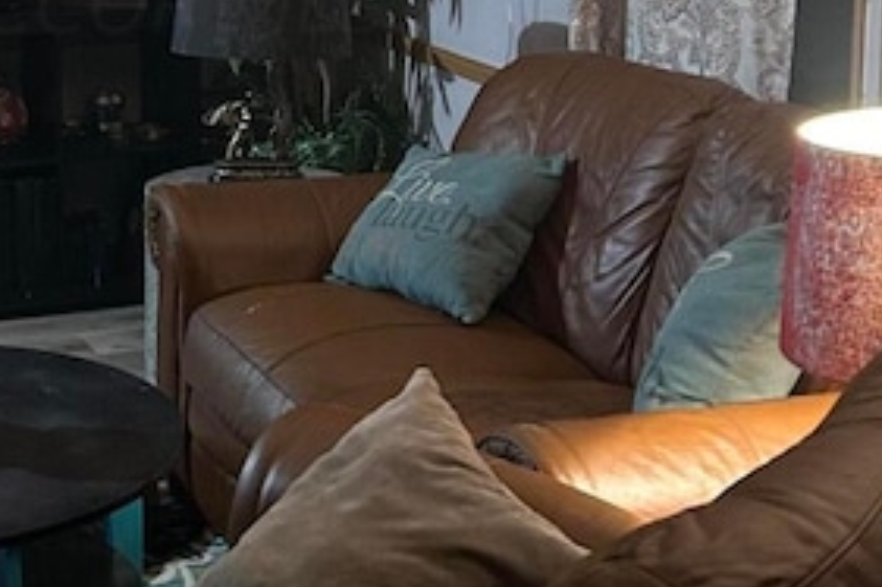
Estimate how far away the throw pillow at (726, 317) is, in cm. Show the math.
Endpoints: (752, 229), (751, 404)
Real span ≈ 24.8 cm
Span in pixels = √((752 − 751)² + (404 − 229)²) = 175 px
Focal length ≈ 1990 px
Depth = focal length × real span / span in pixels = 1990 × 24.8 / 175 = 282.0 cm
